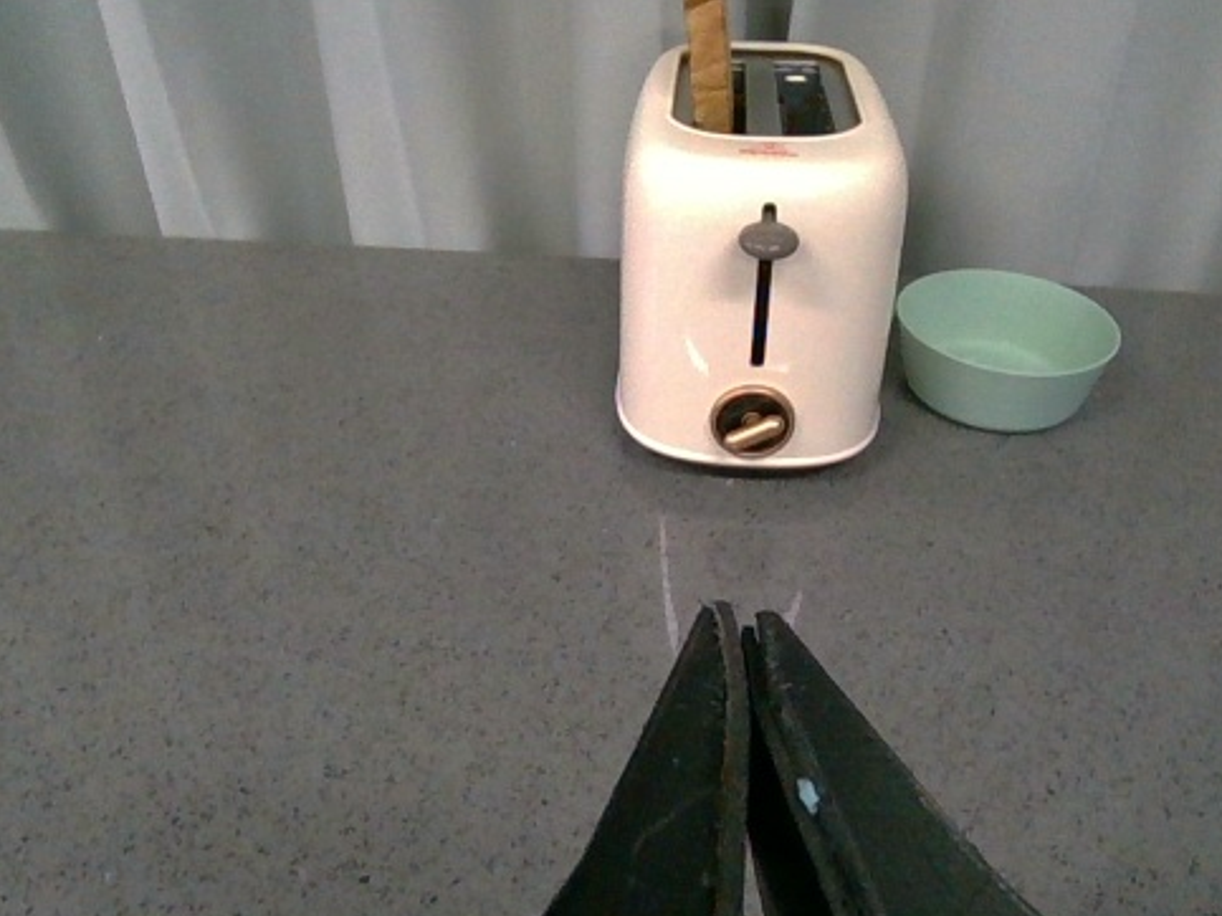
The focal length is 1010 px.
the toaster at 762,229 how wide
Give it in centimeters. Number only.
12.2

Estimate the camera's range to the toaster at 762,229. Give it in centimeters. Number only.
40.8

